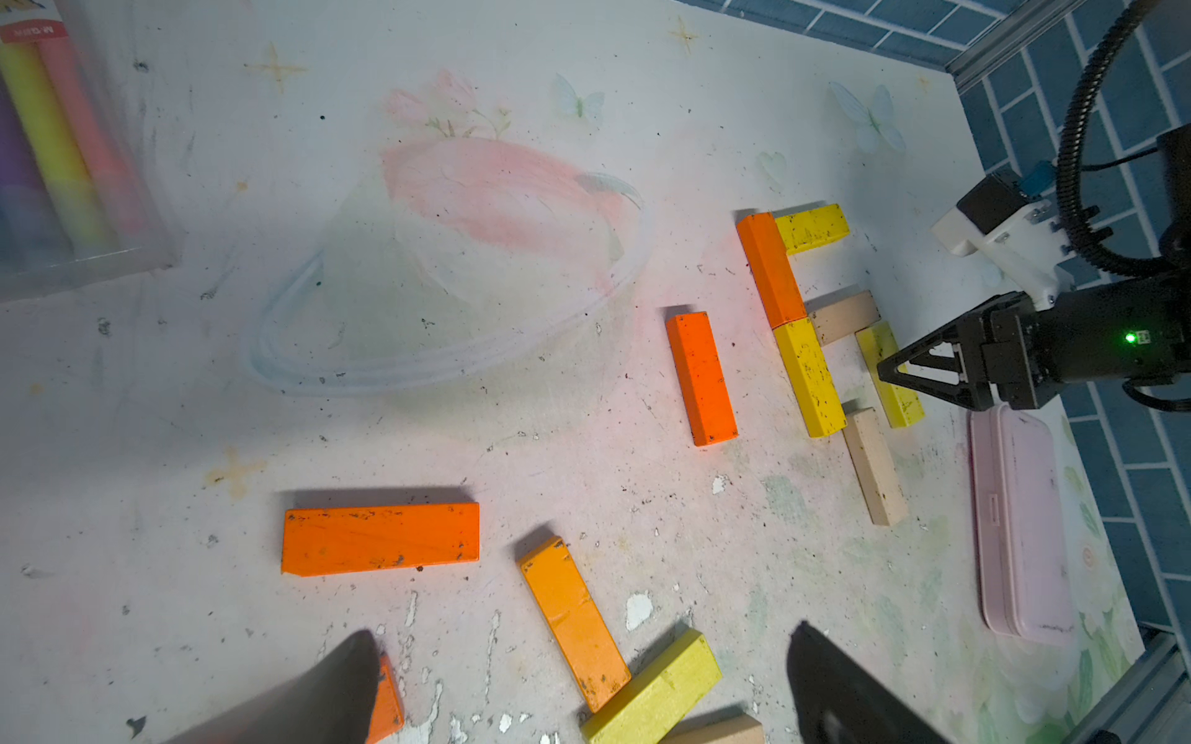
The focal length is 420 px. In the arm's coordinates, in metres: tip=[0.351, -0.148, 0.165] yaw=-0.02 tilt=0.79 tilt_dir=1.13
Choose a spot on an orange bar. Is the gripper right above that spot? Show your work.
Orange bar: at (337, 540)
Going straight down, the gripper lands at: (481, 559)
Gap right in the picture ≈ -0.069 m
Gap up in the picture ≈ 0.012 m
Picture right, in the arm's axes = (cos(yaw), sin(yaw)) = (cos(-0.02), sin(-0.02)) = (1.000, -0.020)
Picture up, in the arm's axes = (-sin(yaw), cos(yaw)) = (0.020, 1.000)
Move = gap right * picture right + gap up * picture up = -0.069 * (1.000, -0.020) + 0.012 * (0.020, 1.000) = (-0.069, 0.013) m
New position = tip + move = (0.351, -0.148) + (-0.069, 0.013) = (0.282, -0.135) m
Distance to move = sqrt((-0.069)^2 + 0.013^2) = 0.070 m
Lined up (within 0.02 m)? 0.070 >= 0.02, so no
